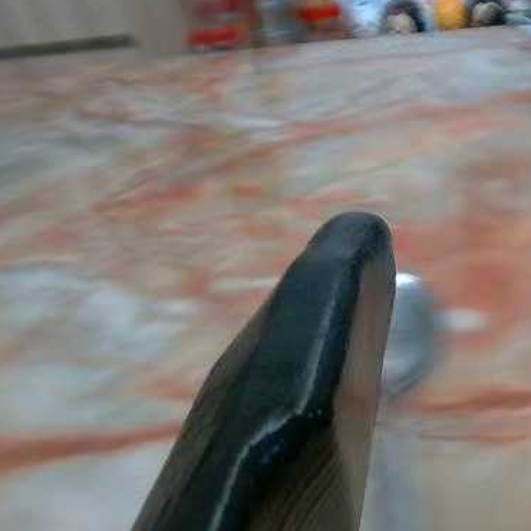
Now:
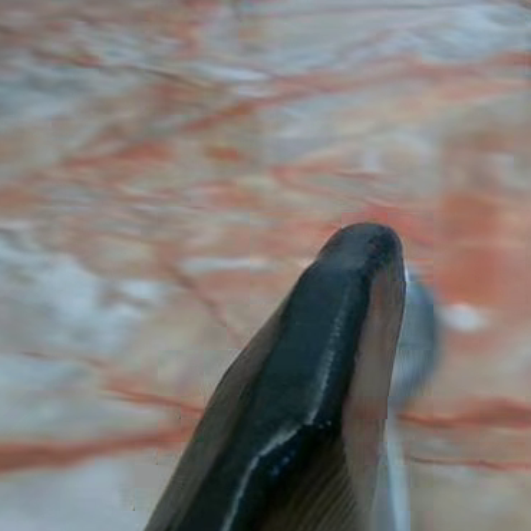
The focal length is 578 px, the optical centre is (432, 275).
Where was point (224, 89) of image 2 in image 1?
[245, 136]
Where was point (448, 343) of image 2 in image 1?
[449, 341]
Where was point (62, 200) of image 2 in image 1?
[103, 236]
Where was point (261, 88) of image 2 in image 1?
[280, 133]
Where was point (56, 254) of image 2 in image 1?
[102, 280]
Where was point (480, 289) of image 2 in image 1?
[479, 295]
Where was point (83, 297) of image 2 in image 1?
[126, 315]
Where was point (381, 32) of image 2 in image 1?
[389, 79]
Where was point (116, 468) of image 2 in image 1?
[157, 453]
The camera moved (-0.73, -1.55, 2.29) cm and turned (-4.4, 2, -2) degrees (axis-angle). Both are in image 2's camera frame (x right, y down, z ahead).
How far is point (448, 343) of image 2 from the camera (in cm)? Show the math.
In image 1: (449, 341)
Lens distortion: small
Corrected for the turn = (449, 341) rotated by (4.4, -2, 2) degrees = (427, 297)
Disparity in y = 297 - 343 = -46 px
Pixels from centre = 297 - 275 = 22 px
Depth = (focal length * move down - pixels from centre * move ahead) / disparity = (578 * (-1.55) - 22 * 2.29) / (-46) = (-895.9 - 50.38) / (-46) = -946.28 / (-46) = 20.6 cm
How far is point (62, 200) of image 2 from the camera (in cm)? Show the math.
In image 1: (103, 236)
Lens distortion: small
Corrected for the turn = (103, 236) rotated by (4.4, -2, 2) degrees = (75, 178)
Disparity in y = 178 - 200 = -22 px
Pixels from centre = 178 - 275 = -97 px
Depth = (focal length * move down - pixels from centre * move ahead) / disparity = (578 * (-1.55) - (-97) * 2.29) / (-22) = (-895.9 - (-222.13)) / (-22) = -673.77 / (-22) = 30.6 cm
